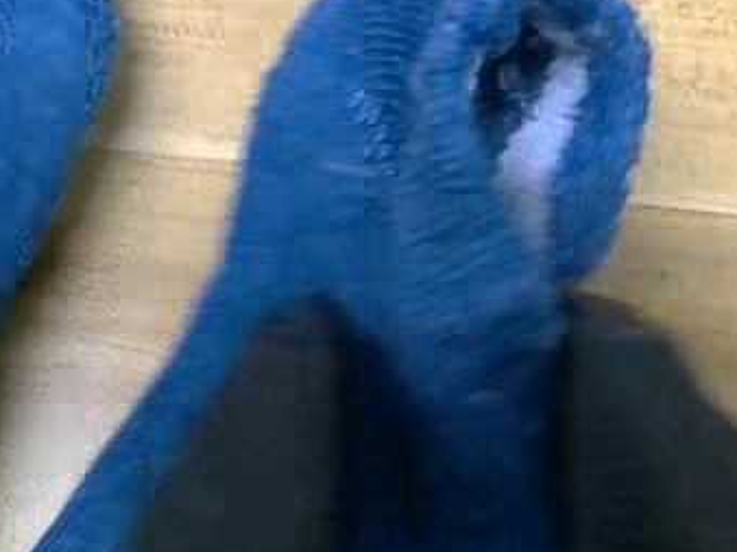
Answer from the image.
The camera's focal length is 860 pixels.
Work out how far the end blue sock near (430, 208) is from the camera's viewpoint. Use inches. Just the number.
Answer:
3.3
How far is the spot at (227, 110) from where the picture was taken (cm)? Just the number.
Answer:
12.2
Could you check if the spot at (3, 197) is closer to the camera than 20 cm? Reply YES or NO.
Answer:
YES.
